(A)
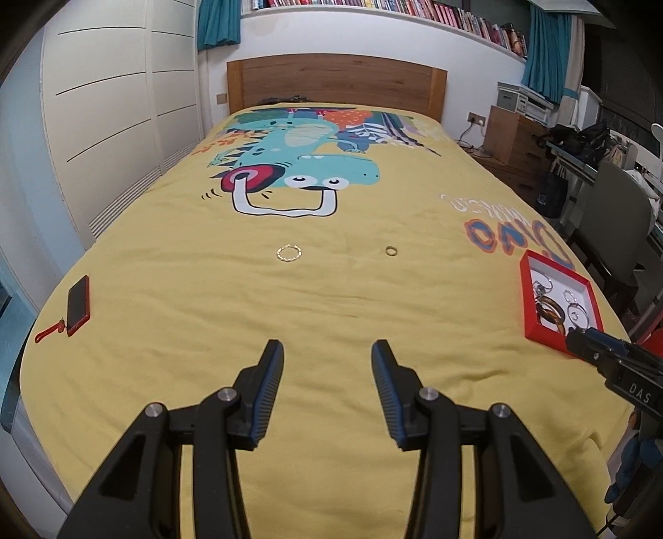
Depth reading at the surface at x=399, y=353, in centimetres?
29.2 cm
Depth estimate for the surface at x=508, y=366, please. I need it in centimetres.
26.9 cm
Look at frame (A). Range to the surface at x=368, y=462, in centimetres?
20.5 cm
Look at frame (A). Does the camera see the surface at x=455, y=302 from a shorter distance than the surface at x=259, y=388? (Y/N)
N
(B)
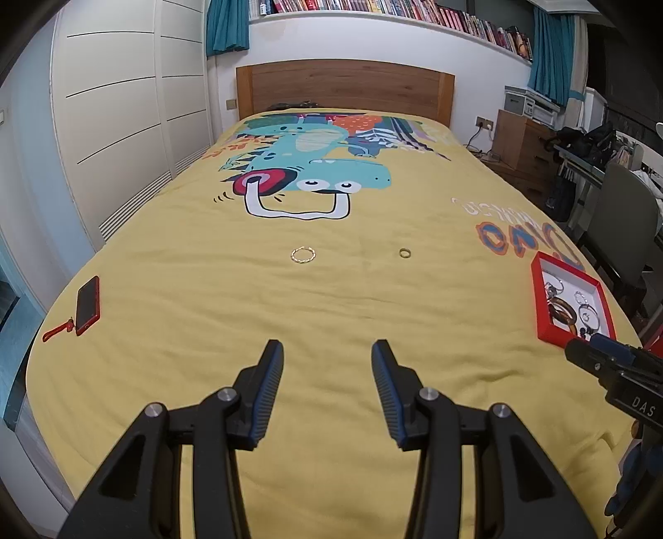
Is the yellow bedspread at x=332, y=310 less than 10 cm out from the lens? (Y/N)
N
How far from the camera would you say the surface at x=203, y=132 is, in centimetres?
147.2 cm
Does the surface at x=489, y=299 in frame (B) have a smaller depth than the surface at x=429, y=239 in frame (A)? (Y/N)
Y
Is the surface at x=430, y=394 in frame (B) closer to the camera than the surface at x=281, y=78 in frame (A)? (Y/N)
Y
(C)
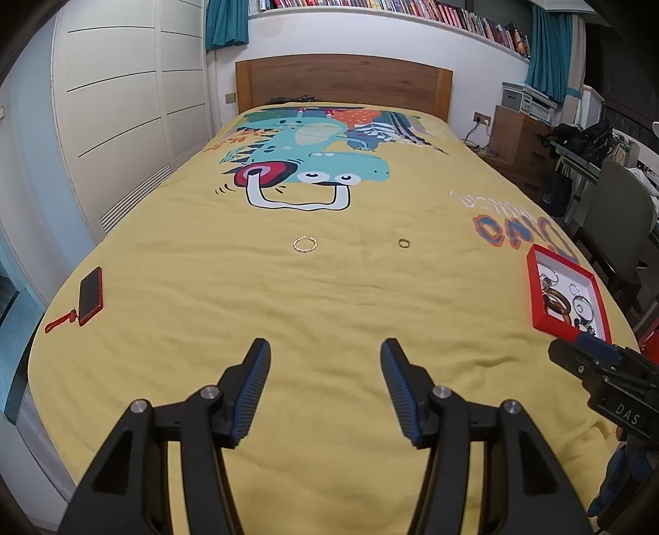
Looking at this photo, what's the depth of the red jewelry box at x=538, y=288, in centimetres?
32.0 cm
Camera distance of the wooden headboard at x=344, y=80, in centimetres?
134.5 cm
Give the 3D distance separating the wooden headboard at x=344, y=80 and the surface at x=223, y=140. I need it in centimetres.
97.3 cm
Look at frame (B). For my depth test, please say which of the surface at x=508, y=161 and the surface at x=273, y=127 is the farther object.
the surface at x=508, y=161
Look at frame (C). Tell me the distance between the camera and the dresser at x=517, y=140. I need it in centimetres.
119.9 cm
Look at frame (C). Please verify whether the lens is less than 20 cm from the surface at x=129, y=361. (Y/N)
N
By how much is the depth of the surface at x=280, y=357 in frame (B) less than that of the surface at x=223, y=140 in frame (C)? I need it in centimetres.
92.8 cm
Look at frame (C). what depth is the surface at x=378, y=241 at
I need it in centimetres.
43.0 cm
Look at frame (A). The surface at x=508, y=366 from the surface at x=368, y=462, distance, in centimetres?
22.5 cm
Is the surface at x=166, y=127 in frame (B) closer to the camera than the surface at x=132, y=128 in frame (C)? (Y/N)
N
